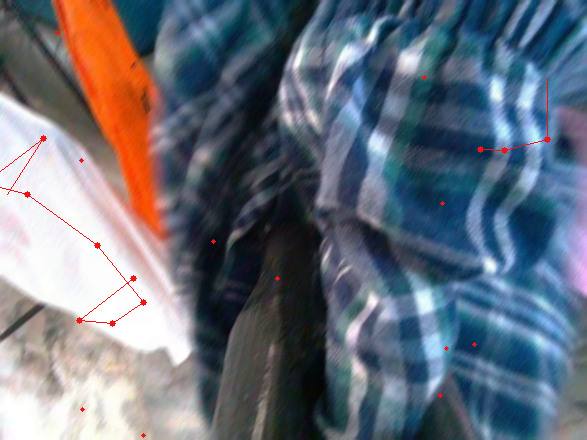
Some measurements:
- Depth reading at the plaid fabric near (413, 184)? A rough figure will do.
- around 56 mm
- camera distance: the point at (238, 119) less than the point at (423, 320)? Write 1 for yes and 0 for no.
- 0
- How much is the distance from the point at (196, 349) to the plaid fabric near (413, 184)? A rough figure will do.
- around 69 mm
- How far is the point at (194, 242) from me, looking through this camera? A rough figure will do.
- around 95 mm
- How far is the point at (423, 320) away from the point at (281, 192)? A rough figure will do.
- around 47 mm
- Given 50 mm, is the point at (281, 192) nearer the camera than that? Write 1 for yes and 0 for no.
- 0
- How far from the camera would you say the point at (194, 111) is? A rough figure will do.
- around 89 mm
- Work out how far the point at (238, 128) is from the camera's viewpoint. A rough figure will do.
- around 90 mm
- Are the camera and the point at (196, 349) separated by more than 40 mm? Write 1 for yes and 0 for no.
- 1
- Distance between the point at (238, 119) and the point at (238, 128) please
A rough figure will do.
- around 2 mm
